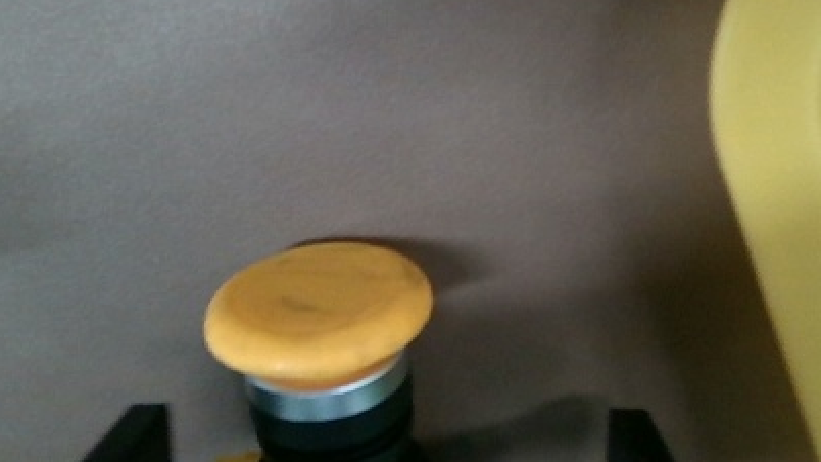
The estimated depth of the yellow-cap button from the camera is 12.7 centimetres.
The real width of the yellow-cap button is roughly 3.7 centimetres.
